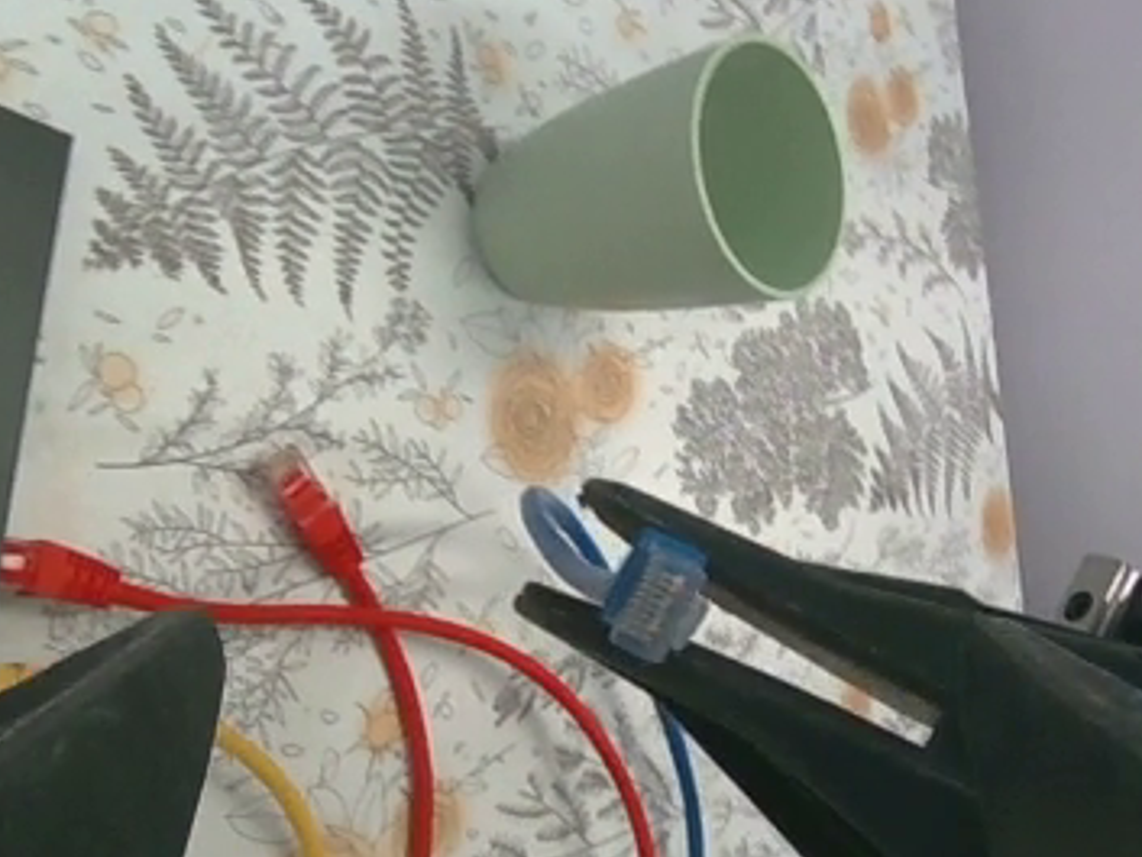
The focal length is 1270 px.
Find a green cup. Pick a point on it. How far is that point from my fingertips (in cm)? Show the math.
Where the fingertips would meet: pixel (584, 647), depth ≈ 14.9 cm
Green cup: pixel (680, 189), depth ≈ 34.7 cm
Ahead = object depth − fingertip depth = 34.7 − 14.9 = 19.8 cm
Right of the fingertips ≈ 2.5 cm
Down from the fingertips ≈ -10.1 cm
Distance = √(ahead² + right² + down²) = √(19.8² + 2.5² + (-10.1)²) = 22.4 cm
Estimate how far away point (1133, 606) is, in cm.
21.3
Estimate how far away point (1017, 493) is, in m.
0.770
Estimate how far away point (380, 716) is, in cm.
39.0
